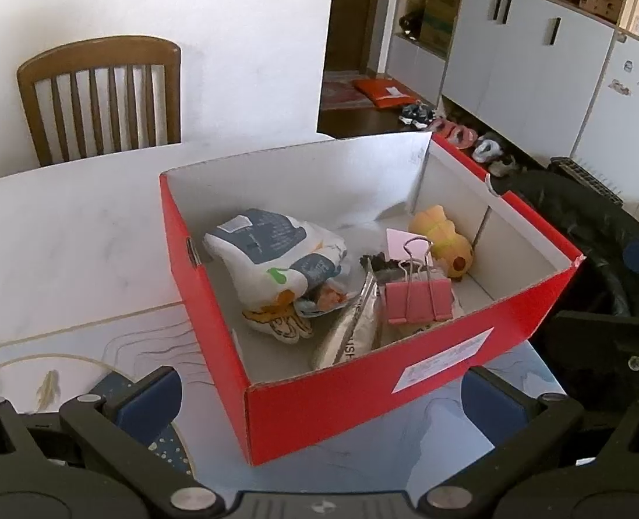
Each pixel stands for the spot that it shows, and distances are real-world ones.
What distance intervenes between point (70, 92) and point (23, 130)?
0.588 ft

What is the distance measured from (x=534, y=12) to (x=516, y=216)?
193.3 centimetres

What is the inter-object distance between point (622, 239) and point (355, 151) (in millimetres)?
385

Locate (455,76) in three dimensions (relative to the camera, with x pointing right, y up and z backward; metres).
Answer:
(0.786, 1.066, -2.300)

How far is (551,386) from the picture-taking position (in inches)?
13.25

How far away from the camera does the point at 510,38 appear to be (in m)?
1.843

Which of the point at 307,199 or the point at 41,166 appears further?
the point at 41,166

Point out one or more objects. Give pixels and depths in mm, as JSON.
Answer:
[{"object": "blue-and-white packet", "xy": [275, 251], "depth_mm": 342}, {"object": "yellow toy", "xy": [444, 239], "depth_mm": 401}, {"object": "silver sachet", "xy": [353, 329], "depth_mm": 276}, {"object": "red cardboard box", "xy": [374, 379], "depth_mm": 246}, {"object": "blue patterned mat", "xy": [36, 391], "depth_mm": 281}, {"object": "pink binder clip", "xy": [417, 295], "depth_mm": 322}]

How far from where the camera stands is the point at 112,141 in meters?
1.086

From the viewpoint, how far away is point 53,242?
0.404 metres

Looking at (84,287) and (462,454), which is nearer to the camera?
(462,454)

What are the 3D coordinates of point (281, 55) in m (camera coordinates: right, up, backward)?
(-0.113, 0.597, -1.177)

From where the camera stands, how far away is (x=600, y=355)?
0.394 feet

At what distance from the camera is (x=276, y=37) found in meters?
1.132

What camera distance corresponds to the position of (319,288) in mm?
359

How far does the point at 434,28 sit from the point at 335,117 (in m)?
0.858

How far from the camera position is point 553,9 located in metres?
1.562

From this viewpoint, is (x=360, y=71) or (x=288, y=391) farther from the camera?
(x=360, y=71)
